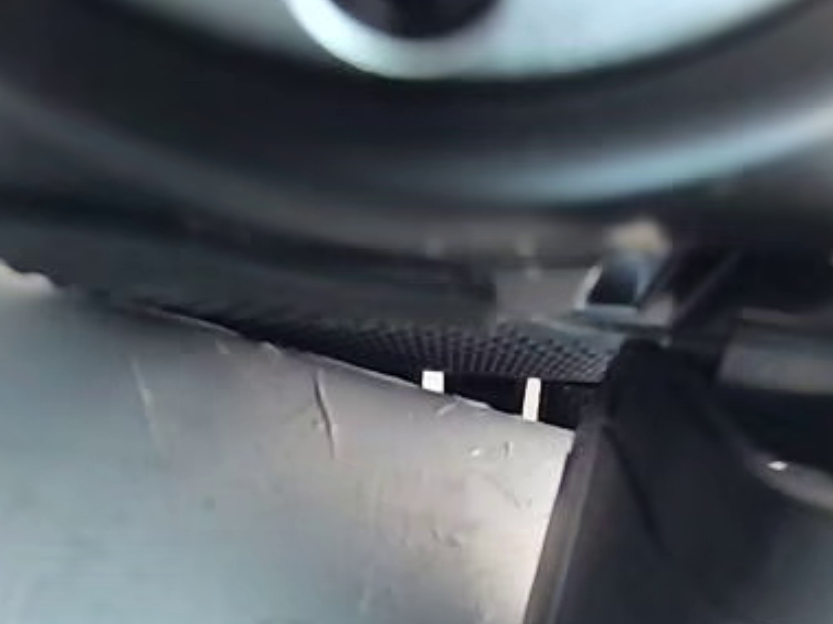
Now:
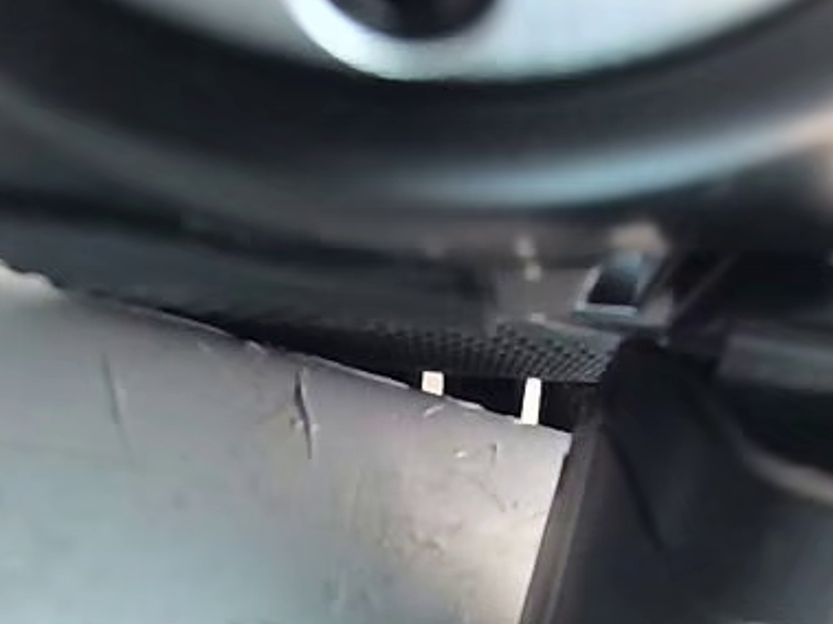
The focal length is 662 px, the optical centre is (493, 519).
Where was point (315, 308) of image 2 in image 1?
on the gripper
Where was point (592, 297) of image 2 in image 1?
on the gripper
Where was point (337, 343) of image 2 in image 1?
on the gripper
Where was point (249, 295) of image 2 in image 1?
on the gripper
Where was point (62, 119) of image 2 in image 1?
on the gripper
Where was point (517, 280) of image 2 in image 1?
on the gripper
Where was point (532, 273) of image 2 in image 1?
on the gripper
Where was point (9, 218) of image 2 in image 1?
on the gripper
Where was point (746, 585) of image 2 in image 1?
on the gripper
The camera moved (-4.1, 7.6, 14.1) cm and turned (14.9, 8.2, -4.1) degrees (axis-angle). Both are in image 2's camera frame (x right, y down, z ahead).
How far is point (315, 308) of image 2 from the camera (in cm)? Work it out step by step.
Same point in image 1: it moves with the camera, so can't triangulate
Depth by eye ≈ 6.6 cm
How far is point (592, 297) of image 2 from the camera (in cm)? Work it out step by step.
Same point in image 1: it moves with the camera, so can't triangulate
Depth by eye ≈ 5.9 cm
